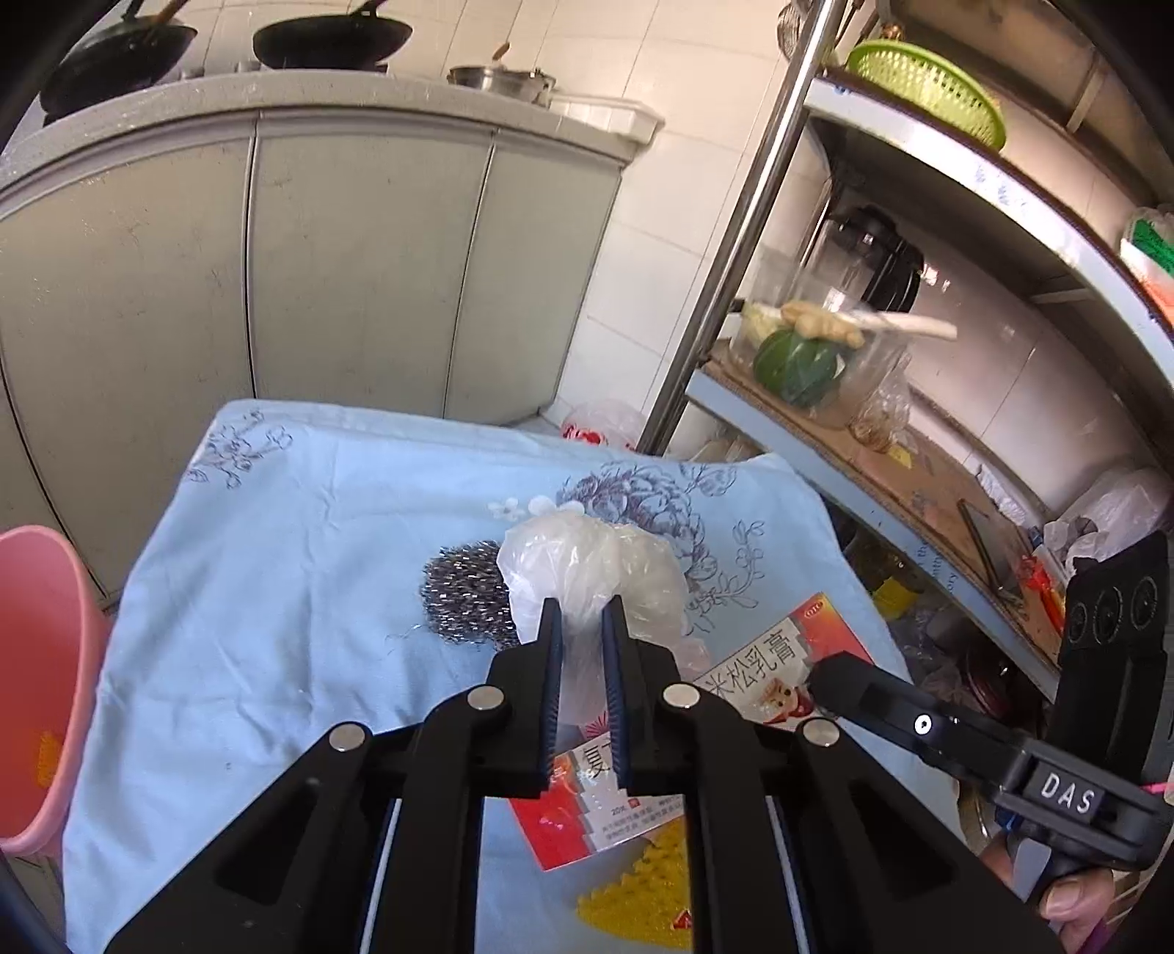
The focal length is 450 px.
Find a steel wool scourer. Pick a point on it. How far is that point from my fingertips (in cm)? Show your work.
Where the fingertips would meet: pixel (583, 616), depth ~ 13.1 cm
Steel wool scourer: pixel (467, 599), depth ~ 18.4 cm
Forward = object depth - fingertip depth = 18.4 - 13.1 = 5.3 cm
Right of the fingertips ~ -4.9 cm
Down from the fingertips ~ 0.8 cm
Distance = sqrt(forward**2 + right**2 + down**2) = sqrt(5.3**2 + (-4.9)**2 + 0.8**2) = 7.3 cm
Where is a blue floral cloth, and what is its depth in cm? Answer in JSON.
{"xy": [294, 557], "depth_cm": 21.1}
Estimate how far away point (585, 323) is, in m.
1.069
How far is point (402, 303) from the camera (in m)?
0.662
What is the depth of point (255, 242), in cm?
39.9
